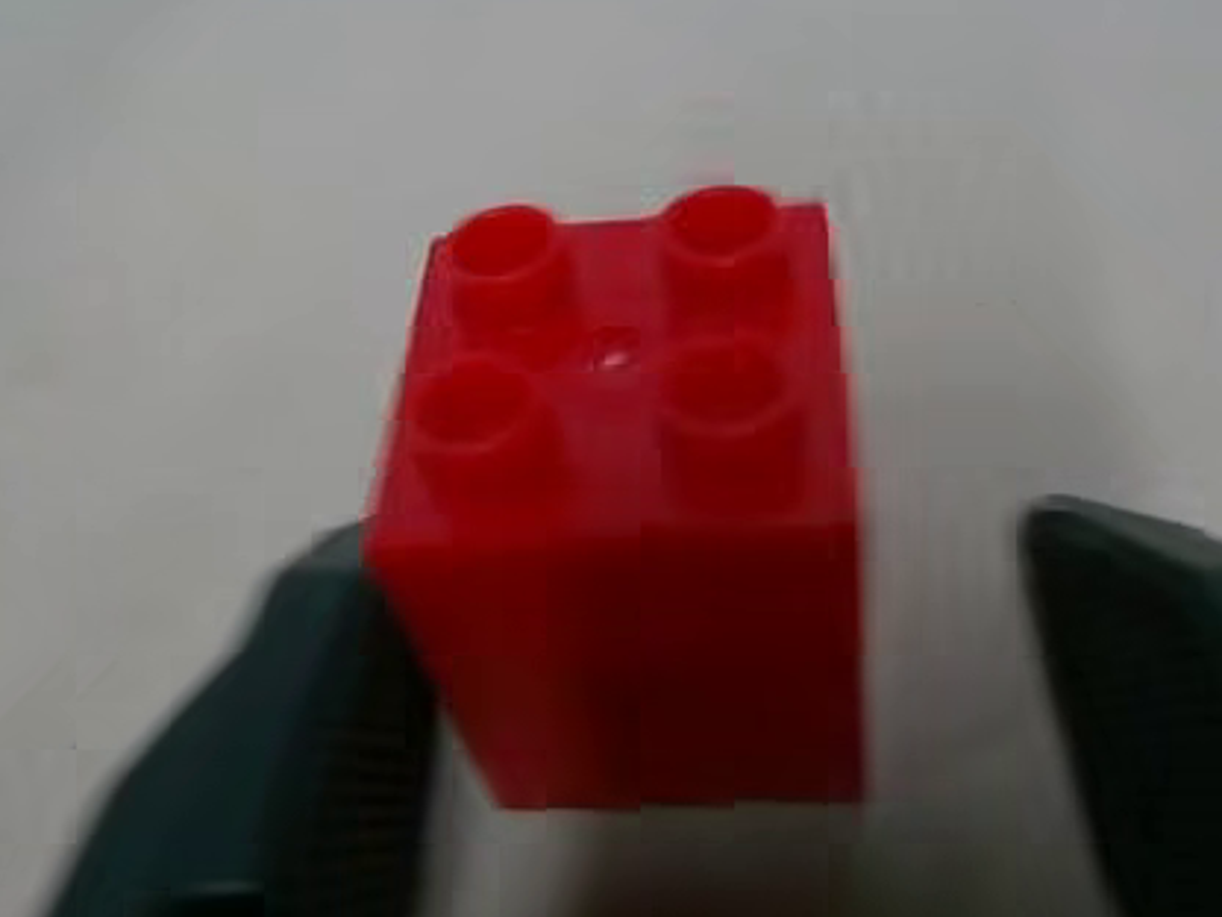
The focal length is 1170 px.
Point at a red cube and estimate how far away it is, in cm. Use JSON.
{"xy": [618, 551], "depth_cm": 6.8}
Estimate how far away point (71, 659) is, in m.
0.108
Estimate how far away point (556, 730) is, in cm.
8.3
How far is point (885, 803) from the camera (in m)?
0.086
